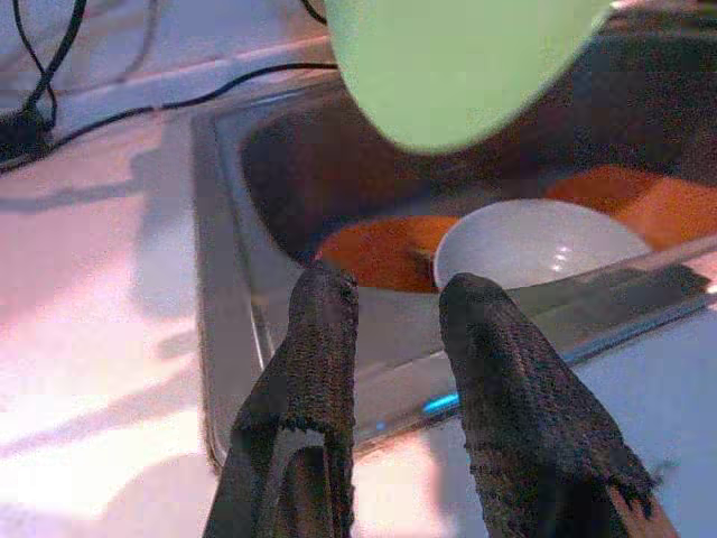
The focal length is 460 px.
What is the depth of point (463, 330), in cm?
8.6
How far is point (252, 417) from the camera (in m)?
0.063
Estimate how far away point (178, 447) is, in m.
0.141
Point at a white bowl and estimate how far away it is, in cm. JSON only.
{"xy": [519, 243], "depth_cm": 37.4}
